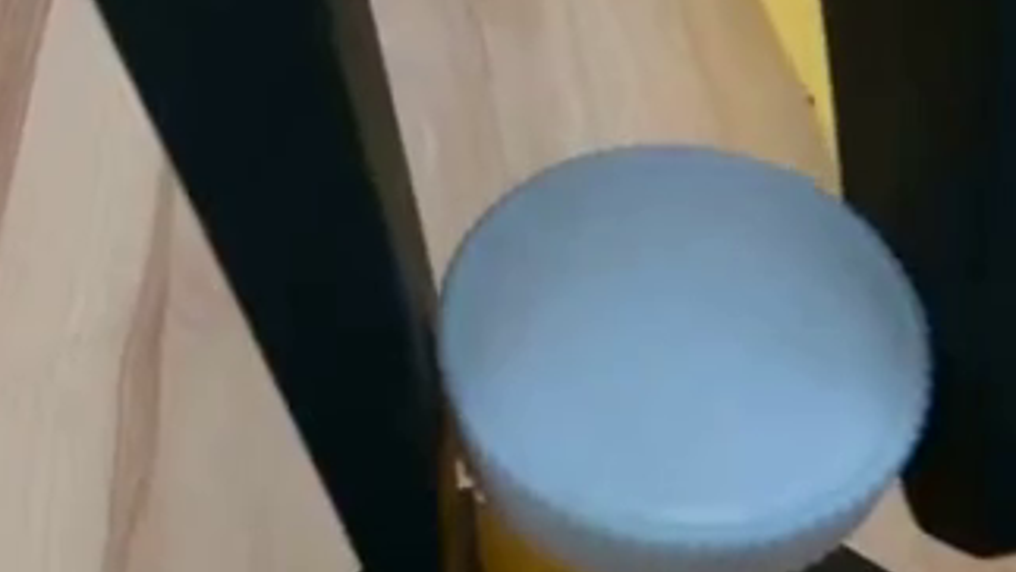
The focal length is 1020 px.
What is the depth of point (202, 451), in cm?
23.7
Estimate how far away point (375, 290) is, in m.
0.054
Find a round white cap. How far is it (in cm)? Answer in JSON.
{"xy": [684, 394], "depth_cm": 5.4}
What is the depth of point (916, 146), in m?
0.060
